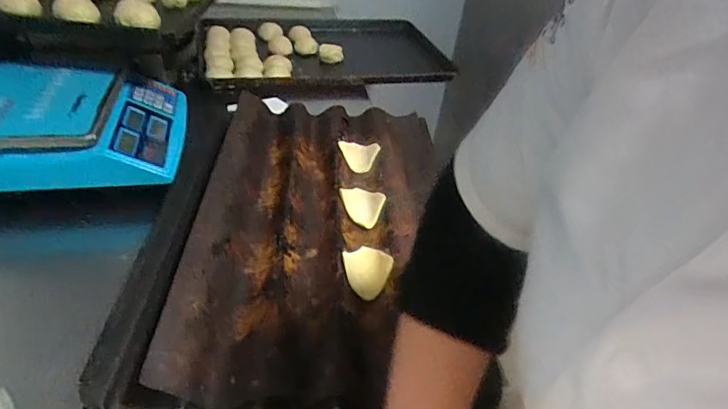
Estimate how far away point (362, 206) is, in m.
0.685
